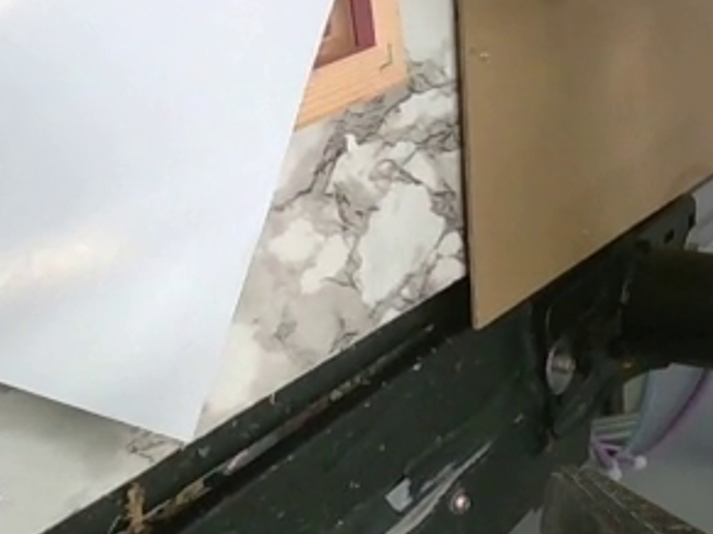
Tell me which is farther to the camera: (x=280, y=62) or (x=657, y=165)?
(x=657, y=165)

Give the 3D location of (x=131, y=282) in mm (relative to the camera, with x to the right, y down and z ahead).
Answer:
(-58, 4, 244)

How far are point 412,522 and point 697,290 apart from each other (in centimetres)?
20.5

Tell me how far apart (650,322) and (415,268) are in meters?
0.188

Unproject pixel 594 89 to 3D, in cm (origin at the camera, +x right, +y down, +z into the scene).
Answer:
(11.6, -8.6, 48.7)

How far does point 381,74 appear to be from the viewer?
32.0 cm

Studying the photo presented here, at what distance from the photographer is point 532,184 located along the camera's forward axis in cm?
45.0

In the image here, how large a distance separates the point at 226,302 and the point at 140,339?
31 millimetres

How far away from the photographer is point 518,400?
0.470m

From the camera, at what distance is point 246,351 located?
1.027 feet

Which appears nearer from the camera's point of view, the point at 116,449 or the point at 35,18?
the point at 35,18

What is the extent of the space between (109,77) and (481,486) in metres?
0.282

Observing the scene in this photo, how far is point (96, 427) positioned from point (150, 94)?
9.4 centimetres

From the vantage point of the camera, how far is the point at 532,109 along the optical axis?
441 millimetres

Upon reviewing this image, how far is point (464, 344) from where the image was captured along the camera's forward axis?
42.7 centimetres

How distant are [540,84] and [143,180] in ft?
0.807

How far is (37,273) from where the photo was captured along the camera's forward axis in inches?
8.78

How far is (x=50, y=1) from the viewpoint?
23.3 cm

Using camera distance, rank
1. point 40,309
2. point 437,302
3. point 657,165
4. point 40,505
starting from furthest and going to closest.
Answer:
point 657,165 → point 437,302 → point 40,505 → point 40,309

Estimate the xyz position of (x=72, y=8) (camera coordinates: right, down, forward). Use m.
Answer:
(-0.069, -0.062, 0.235)

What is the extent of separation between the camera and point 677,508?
69.0cm

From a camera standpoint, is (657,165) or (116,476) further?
(657,165)

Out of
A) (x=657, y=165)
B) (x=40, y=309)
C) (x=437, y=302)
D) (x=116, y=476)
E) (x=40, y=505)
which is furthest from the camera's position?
(x=657, y=165)
